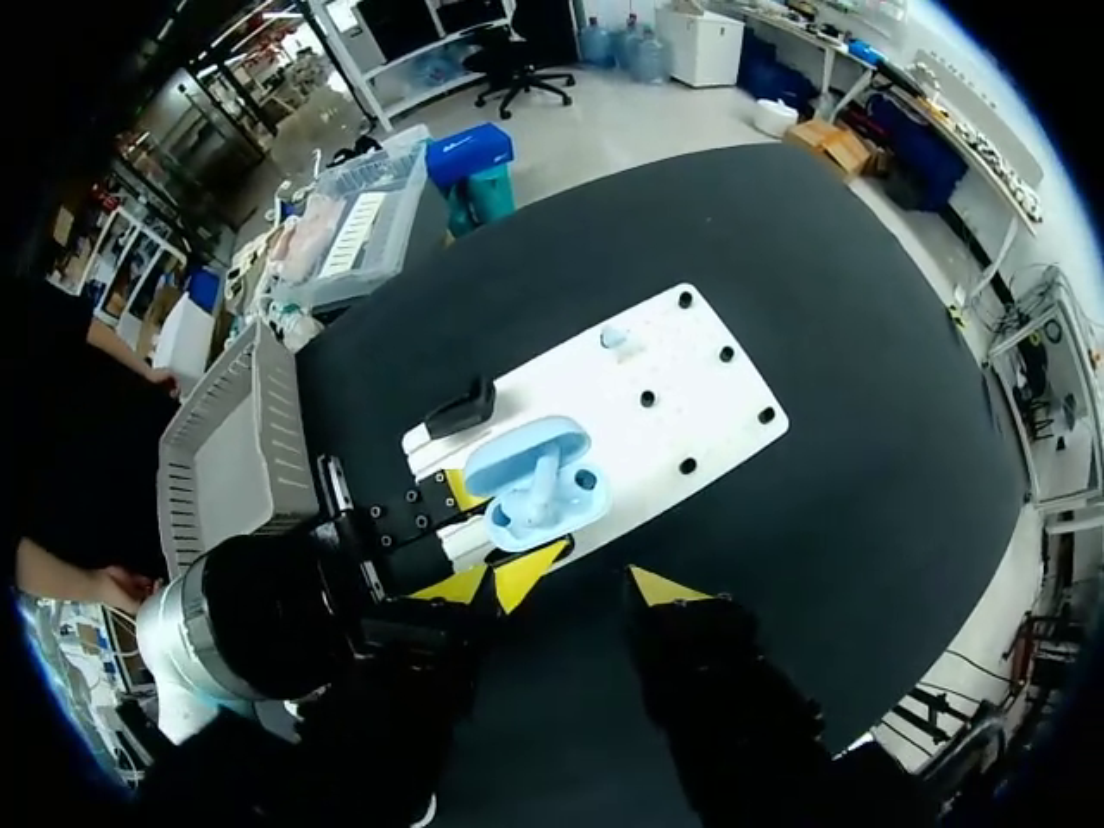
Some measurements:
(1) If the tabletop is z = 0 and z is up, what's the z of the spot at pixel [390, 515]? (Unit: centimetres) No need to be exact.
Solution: 14
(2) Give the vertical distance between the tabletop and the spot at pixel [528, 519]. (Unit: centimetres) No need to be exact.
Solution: 15
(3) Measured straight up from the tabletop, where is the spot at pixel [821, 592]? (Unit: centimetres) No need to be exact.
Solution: 0
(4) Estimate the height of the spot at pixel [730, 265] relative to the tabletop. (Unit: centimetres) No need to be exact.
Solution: 0
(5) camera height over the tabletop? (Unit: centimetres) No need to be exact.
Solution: 28
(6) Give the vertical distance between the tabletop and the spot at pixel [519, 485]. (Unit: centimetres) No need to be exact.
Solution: 15
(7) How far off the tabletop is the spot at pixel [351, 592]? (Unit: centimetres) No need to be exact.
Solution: 15
